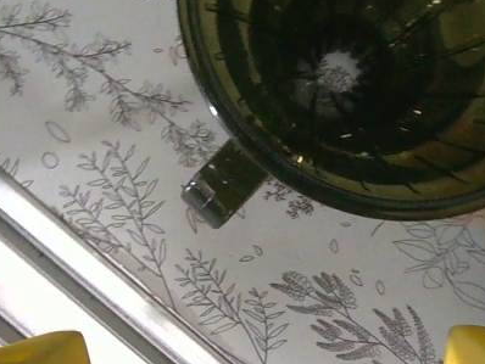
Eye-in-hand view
Q1. Tell me whether the jaws would still fall short of the metal rail seen at (16, 257) once pushed 14 centimetres along their axis. Write 1 for yes and 0 for no.
A1. 0

Q2. Side of the metal rail seen at (16, 257) with respect to the end effector: left or right? Tell me briefly.
A2. My answer: left.

